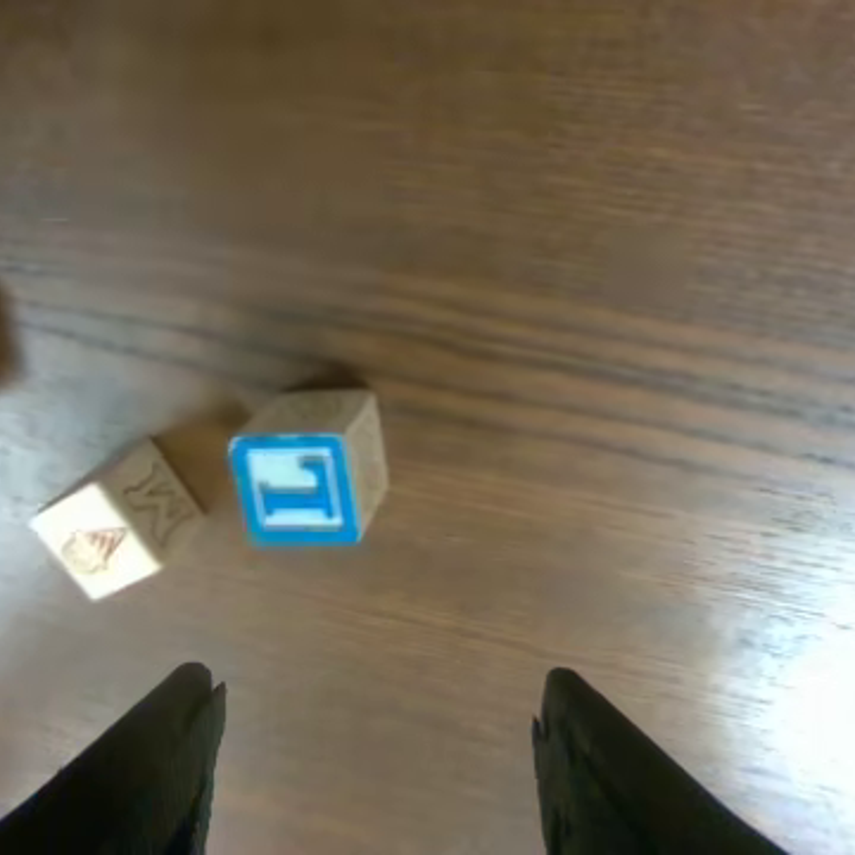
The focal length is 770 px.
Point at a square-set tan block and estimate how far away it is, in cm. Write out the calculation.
Pixel: (119, 523)
Opposite edges: (63, 566), (178, 483)
Span in pixels = √((178 − 63)² + (566 − 483)²) = 142 px
True span ≈ 4.0 cm
Distance = focal length × true span / span in pixels = 770 × 4.0 / 142 = 21.7 cm
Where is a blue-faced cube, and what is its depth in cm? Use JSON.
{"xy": [309, 450], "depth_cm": 18.2}
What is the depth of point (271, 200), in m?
0.20
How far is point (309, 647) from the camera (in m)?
0.25
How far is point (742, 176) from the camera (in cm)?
16.7
